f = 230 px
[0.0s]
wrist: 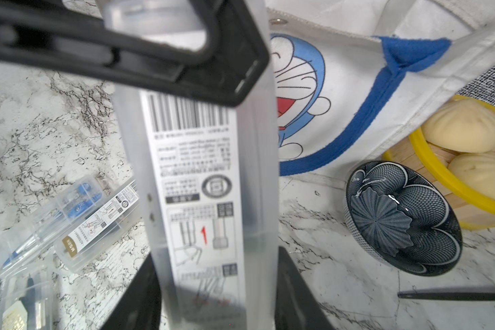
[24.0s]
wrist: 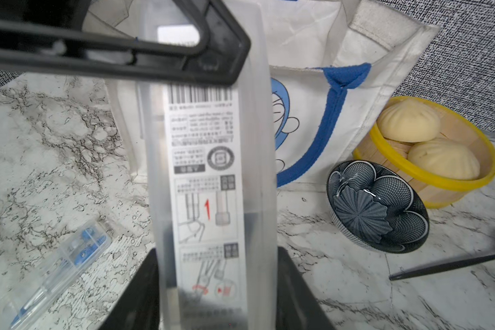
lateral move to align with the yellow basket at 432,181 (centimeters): right: 28.6
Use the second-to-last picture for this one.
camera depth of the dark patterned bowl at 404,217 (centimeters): 27.9
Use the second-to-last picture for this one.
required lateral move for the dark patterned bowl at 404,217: right
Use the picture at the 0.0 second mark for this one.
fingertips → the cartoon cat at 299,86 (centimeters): 16.3
